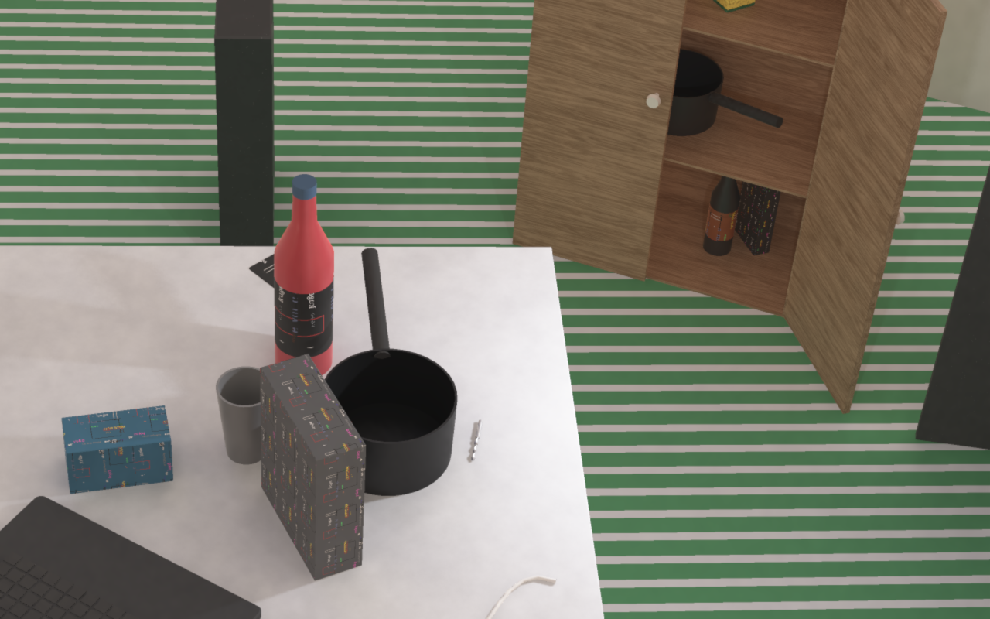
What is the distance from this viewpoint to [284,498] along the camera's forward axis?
254.7 centimetres

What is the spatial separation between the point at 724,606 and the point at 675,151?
3.132 feet

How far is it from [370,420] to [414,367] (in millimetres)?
91

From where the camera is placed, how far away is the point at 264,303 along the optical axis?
288.4 cm

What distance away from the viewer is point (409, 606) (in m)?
2.50

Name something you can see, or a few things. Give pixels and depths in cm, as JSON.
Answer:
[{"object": "box", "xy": [117, 449], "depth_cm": 256.8}, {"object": "cup", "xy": [240, 413], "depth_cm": 258.4}]

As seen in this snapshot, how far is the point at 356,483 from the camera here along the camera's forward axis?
244.3cm

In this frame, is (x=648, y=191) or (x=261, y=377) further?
(x=648, y=191)

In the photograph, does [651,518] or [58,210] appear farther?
[58,210]

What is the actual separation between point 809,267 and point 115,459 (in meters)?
1.92

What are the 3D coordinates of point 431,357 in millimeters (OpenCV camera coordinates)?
(-85, 63, 2826)

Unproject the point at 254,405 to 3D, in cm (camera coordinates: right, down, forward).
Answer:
(-29.2, 11.7, 257.7)

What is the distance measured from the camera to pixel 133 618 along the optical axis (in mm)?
2444

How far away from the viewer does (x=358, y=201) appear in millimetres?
4504

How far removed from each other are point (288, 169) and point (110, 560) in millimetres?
2147

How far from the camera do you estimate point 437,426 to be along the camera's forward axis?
8.933 feet

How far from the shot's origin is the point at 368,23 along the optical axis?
5.01 m

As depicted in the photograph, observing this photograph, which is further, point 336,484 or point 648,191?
point 648,191
